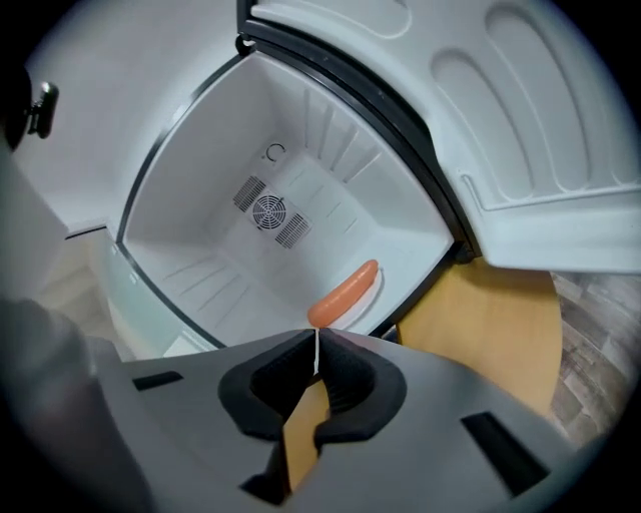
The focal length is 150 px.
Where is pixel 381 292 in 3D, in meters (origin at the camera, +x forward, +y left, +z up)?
(0.243, -0.106, -0.065)

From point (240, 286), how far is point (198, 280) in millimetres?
104

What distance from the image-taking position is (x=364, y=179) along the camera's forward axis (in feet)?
0.851

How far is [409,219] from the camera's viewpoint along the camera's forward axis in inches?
9.67

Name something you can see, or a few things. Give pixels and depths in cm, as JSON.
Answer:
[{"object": "sausage", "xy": [344, 293], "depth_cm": 26.7}]

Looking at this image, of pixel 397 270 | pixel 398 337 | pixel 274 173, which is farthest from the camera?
pixel 274 173

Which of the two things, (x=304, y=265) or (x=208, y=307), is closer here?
(x=208, y=307)

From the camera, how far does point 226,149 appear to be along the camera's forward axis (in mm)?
237

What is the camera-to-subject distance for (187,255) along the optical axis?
26.3 cm

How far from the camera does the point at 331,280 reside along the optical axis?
411 mm

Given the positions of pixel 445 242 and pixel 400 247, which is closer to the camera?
pixel 445 242

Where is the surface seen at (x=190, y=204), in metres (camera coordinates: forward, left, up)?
(0.258, 0.274, 0.105)

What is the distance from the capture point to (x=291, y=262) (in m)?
0.394

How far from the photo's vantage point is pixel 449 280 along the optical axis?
0.203 m

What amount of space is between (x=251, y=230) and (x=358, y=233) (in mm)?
276

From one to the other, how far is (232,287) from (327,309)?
215 millimetres

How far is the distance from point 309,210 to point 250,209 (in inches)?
5.88

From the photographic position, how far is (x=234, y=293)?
0.302 metres
